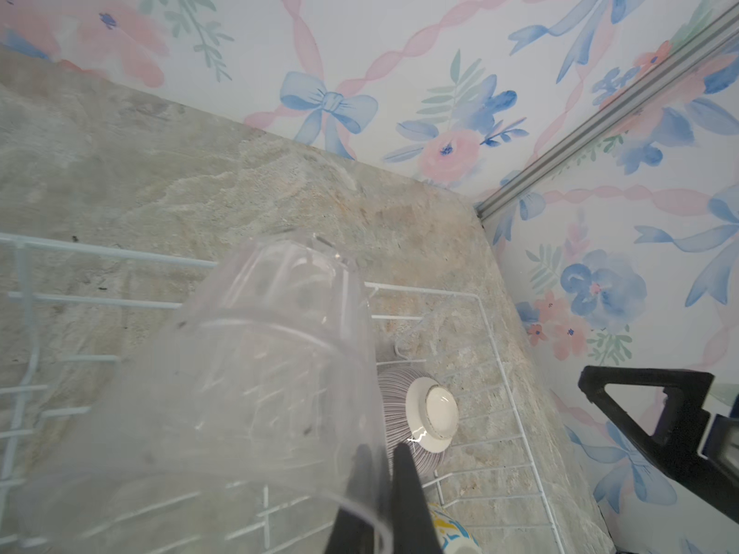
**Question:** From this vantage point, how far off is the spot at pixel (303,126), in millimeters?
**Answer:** 468 mm

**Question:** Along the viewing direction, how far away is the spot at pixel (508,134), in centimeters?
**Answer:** 60.6 cm

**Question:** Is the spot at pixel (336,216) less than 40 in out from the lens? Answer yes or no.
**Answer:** yes

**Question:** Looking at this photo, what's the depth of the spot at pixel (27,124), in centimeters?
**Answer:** 28.6 cm

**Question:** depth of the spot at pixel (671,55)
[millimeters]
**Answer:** 527 mm

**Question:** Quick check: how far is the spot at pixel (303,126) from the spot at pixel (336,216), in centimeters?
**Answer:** 13.4 cm

